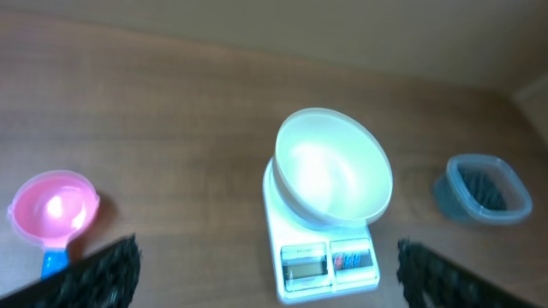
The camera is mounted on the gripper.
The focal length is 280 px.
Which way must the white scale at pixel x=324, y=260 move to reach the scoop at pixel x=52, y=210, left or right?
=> Left.
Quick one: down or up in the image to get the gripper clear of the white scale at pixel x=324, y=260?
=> Up.
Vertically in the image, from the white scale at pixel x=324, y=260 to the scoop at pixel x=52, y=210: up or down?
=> Up.
